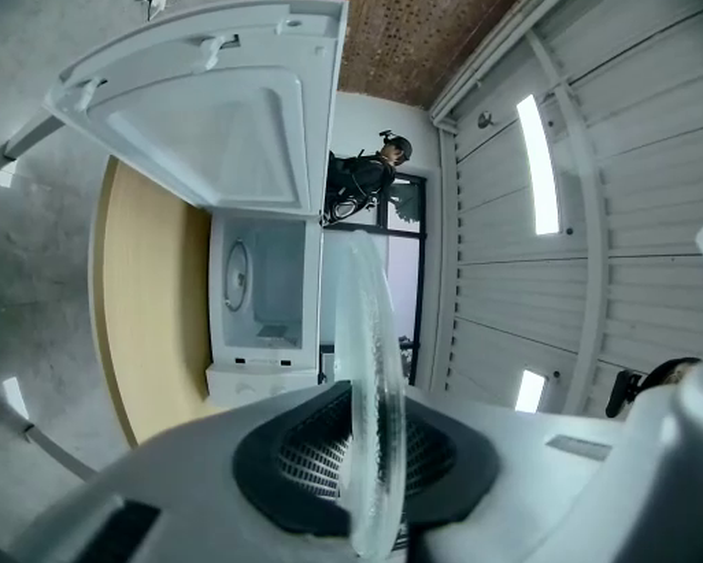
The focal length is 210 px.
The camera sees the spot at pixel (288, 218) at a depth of 40.9 cm.
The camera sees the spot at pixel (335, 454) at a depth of 8.5 cm.
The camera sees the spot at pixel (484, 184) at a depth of 230.9 cm.
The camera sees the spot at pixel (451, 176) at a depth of 285.2 cm.
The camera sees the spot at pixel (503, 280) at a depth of 205.3 cm.
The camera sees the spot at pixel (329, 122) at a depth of 14.2 cm.
